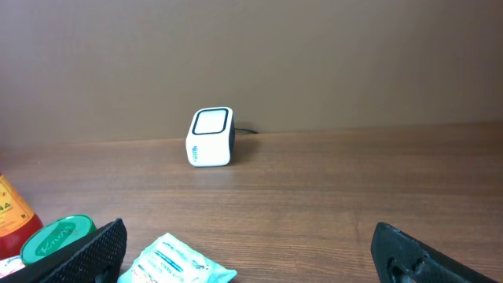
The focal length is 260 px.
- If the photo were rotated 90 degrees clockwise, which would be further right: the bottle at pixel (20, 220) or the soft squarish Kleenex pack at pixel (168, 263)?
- the bottle
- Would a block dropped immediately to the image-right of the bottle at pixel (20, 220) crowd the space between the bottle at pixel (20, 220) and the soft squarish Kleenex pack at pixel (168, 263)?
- yes
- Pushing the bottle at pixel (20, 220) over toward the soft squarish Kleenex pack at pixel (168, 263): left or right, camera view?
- right
